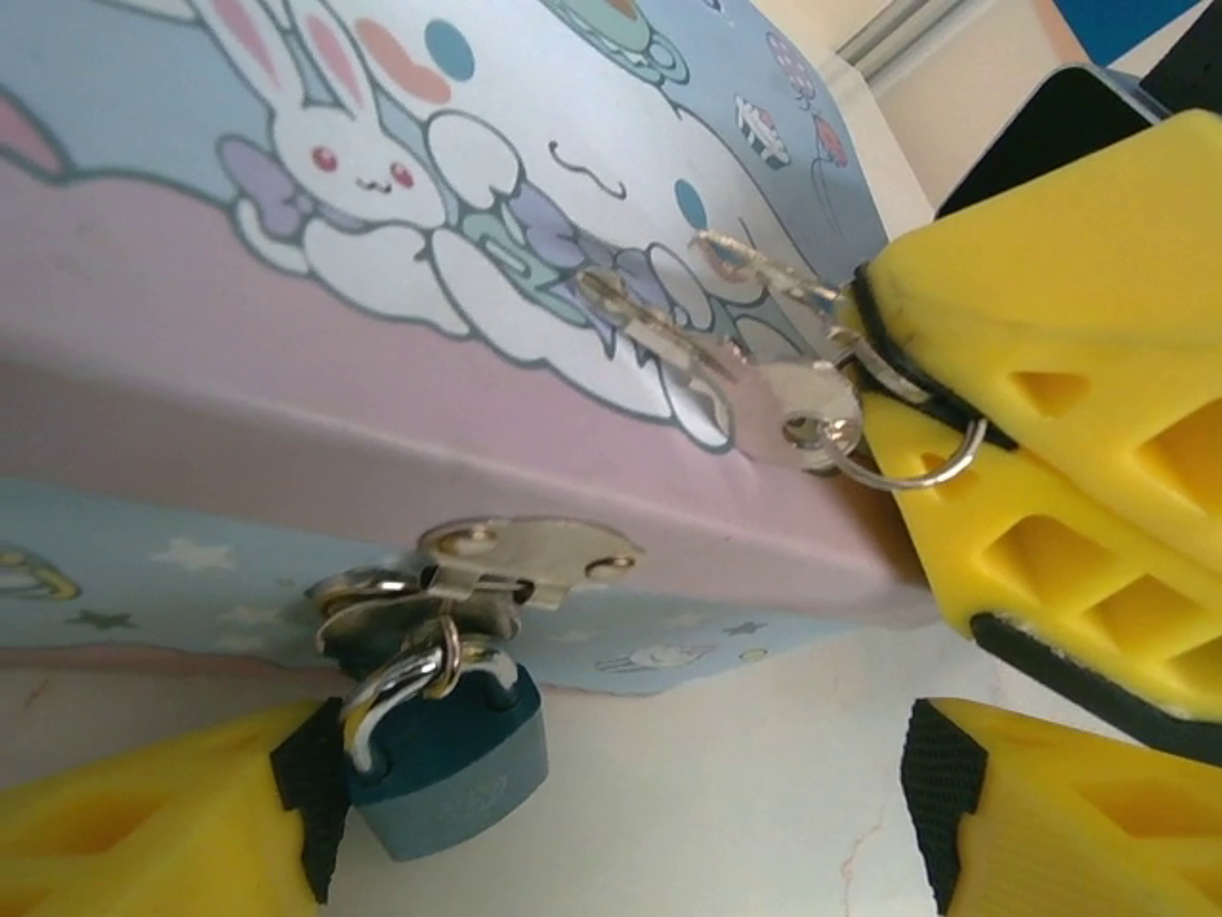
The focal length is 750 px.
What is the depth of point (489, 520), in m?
0.062
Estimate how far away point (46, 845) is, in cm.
6.2
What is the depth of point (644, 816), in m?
0.143
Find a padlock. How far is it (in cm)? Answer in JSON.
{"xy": [440, 765], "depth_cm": 8.7}
